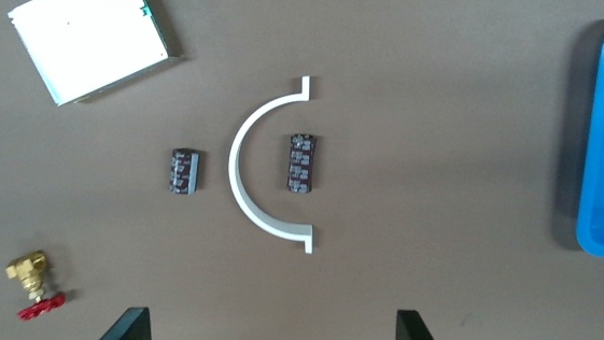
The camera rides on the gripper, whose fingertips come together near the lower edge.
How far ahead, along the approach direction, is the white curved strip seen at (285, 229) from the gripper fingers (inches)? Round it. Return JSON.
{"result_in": 13}
